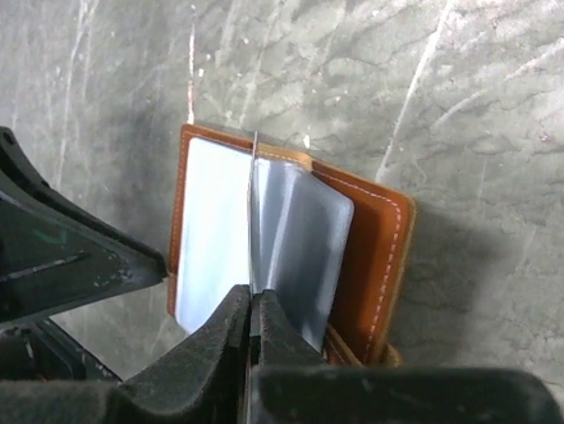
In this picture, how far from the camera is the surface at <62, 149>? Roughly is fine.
395mm
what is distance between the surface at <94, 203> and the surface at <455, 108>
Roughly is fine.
274mm
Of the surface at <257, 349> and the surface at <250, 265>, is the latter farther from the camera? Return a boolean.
true
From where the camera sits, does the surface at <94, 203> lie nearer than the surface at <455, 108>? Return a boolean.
false
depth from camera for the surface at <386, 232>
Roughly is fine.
141mm
